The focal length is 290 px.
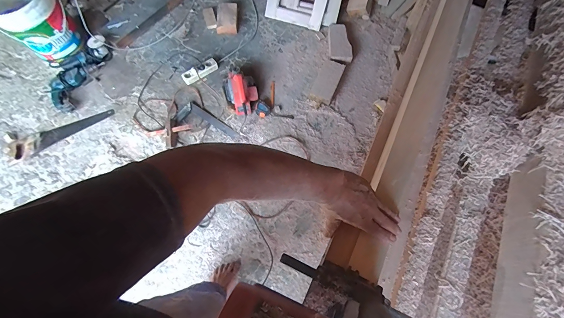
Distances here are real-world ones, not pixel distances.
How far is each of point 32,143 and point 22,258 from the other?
1635 millimetres

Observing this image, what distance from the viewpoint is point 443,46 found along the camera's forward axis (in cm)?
68.2

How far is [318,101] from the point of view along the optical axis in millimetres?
1548

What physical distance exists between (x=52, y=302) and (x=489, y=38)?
4.118 ft

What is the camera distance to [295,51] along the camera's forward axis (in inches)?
67.08

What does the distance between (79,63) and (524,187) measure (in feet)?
6.361

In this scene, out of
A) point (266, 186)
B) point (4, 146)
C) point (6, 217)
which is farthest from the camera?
point (4, 146)

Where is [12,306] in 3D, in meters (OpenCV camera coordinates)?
(-0.179, 0.097, 0.191)

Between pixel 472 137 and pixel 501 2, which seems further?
pixel 501 2

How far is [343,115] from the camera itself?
1532mm

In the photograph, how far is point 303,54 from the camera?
1689 mm

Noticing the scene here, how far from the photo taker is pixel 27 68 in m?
1.513

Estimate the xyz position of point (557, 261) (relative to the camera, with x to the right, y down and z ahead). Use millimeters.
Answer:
(573, 214, 600)

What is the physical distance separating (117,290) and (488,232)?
116.6 cm

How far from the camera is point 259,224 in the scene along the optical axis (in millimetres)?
1313

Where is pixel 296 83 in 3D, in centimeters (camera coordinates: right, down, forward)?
(8.0, -42.0, 160.1)

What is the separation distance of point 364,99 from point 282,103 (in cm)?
45.1

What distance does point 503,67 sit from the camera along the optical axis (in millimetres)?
935

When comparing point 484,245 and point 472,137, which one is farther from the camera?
point 484,245

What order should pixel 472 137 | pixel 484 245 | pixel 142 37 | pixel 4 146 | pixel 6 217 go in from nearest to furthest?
pixel 6 217, pixel 472 137, pixel 484 245, pixel 4 146, pixel 142 37

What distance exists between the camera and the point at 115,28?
1.602 meters

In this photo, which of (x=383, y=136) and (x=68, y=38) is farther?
(x=68, y=38)

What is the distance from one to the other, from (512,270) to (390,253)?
0.306m
